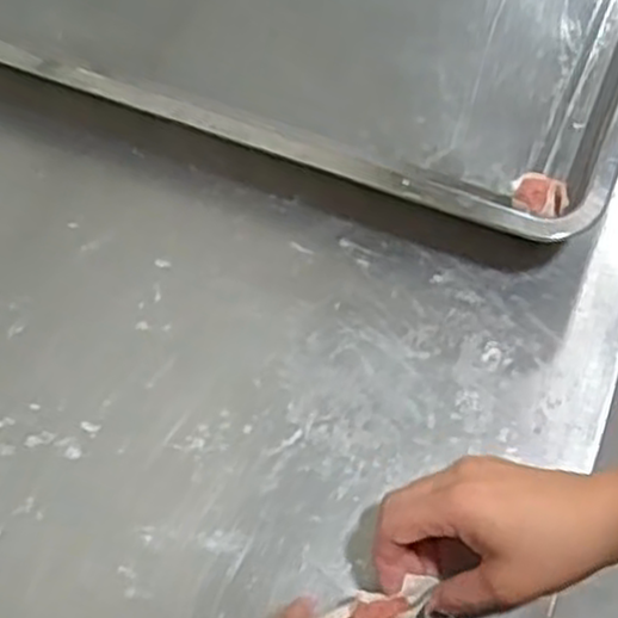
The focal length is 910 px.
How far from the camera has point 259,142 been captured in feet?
1.889

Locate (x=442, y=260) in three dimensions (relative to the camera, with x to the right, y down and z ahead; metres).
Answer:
(0.086, -0.031, 0.577)

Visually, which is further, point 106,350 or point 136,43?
point 136,43

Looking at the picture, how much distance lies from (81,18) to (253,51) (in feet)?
0.450

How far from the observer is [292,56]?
66.8 centimetres

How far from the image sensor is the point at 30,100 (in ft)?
2.217

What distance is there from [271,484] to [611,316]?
22.9 cm

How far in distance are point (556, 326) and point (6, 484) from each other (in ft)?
1.088

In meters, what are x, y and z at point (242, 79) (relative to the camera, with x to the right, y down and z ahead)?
(-0.047, -0.165, 0.657)

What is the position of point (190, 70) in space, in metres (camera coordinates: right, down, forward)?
(-0.085, -0.172, 0.663)

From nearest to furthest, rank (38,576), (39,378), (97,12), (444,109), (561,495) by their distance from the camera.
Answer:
(561,495), (38,576), (39,378), (444,109), (97,12)

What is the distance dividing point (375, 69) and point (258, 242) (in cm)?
17.1

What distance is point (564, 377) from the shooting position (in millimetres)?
531

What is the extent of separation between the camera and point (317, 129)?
2.085 feet

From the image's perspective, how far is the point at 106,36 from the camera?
0.690m

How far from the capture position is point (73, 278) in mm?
588

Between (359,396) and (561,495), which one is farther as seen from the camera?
(359,396)

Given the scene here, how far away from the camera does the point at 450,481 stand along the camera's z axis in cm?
43.8

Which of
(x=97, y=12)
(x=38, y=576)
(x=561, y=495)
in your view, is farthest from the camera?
(x=97, y=12)

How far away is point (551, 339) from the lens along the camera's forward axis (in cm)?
54.4

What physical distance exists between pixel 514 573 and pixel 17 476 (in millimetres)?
282

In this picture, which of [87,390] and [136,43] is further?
[136,43]

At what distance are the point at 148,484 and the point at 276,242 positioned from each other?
173mm
